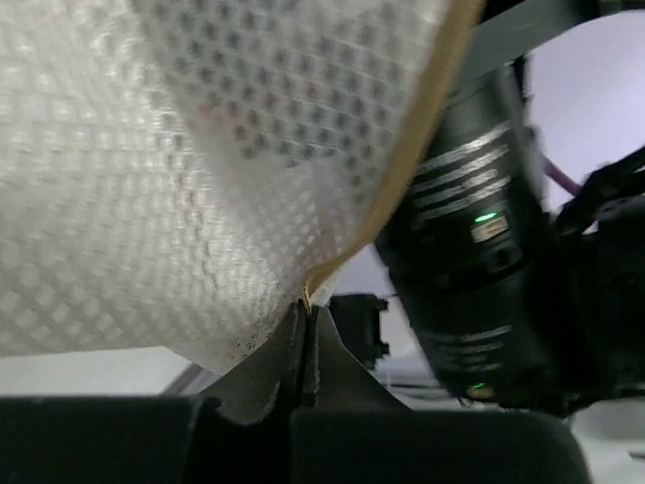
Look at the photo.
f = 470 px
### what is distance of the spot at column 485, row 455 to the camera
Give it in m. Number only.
0.031

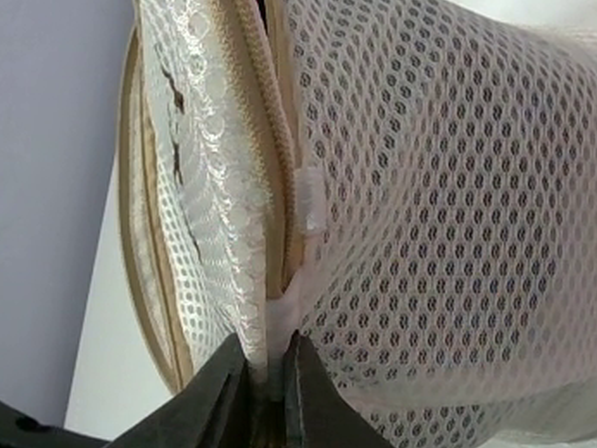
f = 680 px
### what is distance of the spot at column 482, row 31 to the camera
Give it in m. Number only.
0.173

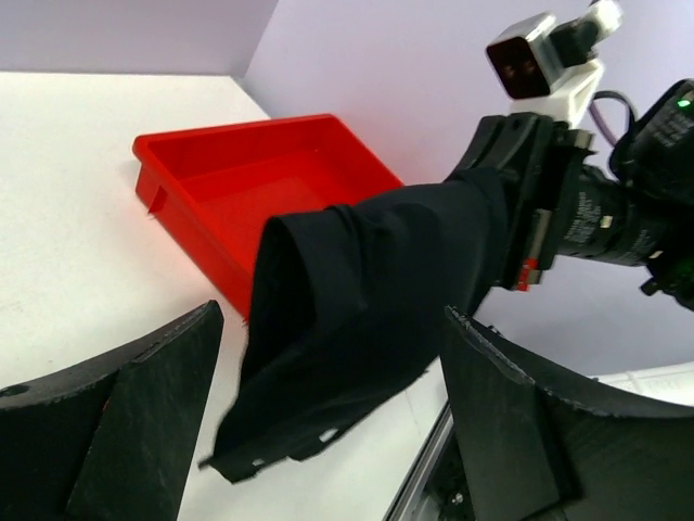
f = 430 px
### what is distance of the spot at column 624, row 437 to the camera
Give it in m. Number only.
0.050

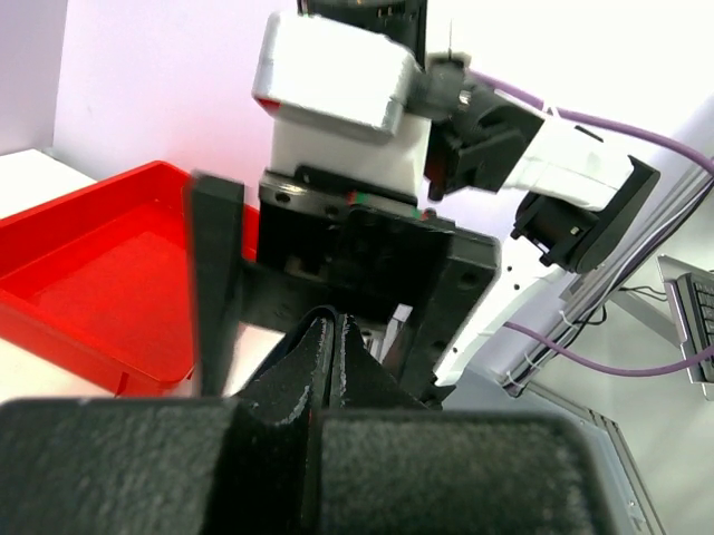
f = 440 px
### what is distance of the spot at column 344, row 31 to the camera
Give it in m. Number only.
0.119

